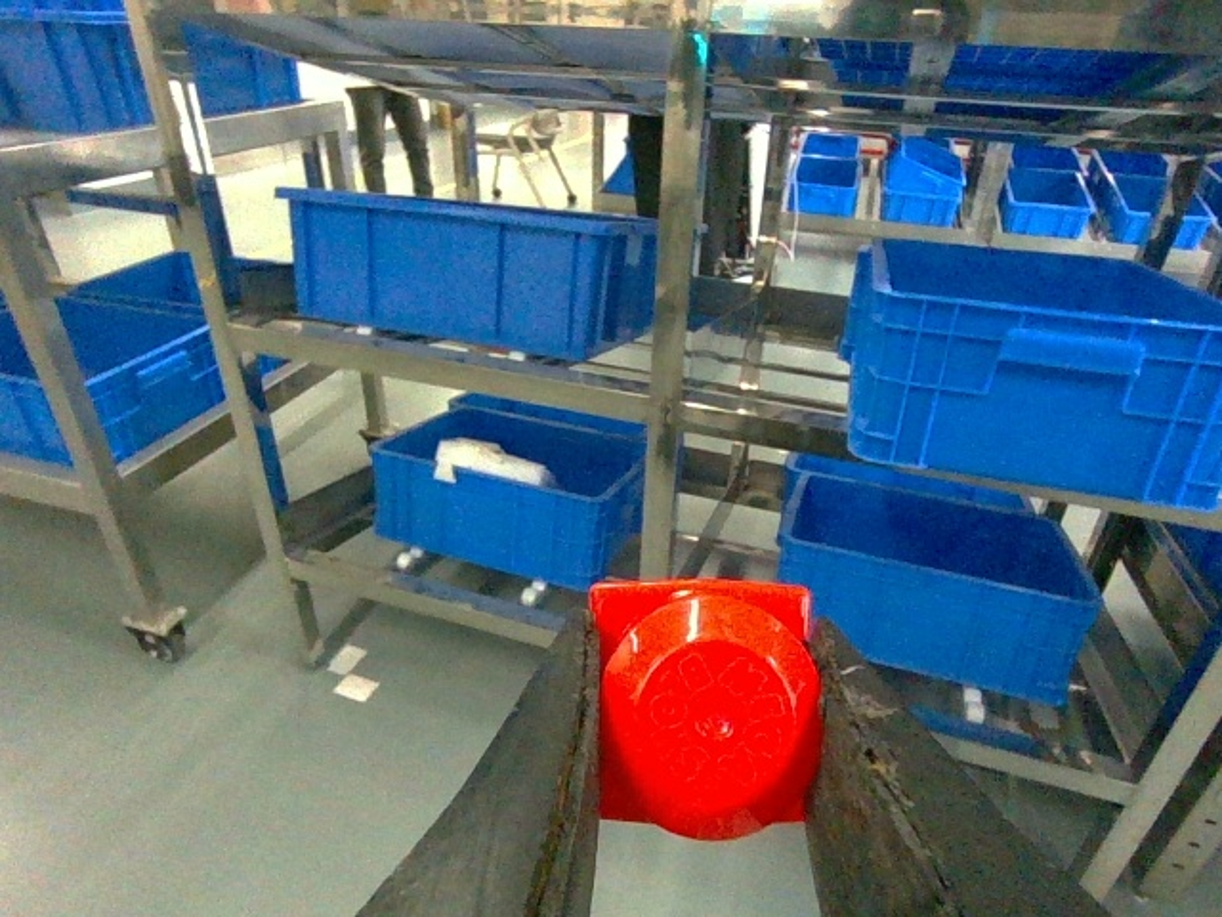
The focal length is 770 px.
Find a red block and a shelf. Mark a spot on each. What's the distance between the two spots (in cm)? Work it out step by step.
Red block: at (707, 711), depth: about 8.5 cm
Shelf: at (673, 362), depth: about 87.7 cm
Gap across the image: about 16.6 cm
Depth gap = 87.7 - 8.5 = 79.2 cm
Distance = sqrt(gap across the image^2 + depth gap^2) = sqrt(16.6^2 + 79.2^2) = 80.9 cm
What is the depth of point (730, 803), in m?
0.084
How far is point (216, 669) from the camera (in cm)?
144.0
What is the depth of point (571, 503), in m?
1.192
